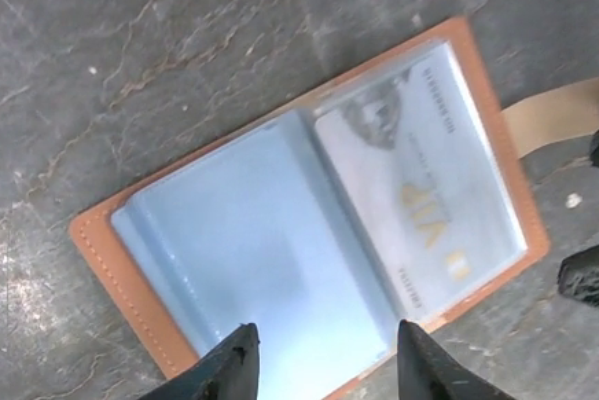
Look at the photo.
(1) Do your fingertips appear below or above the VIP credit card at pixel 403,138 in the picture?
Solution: Below.
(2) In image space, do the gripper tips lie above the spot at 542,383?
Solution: Yes.
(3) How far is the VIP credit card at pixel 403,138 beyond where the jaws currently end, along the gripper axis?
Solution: 0.081 m.
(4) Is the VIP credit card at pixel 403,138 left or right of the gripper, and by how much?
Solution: Right 0.028 m.
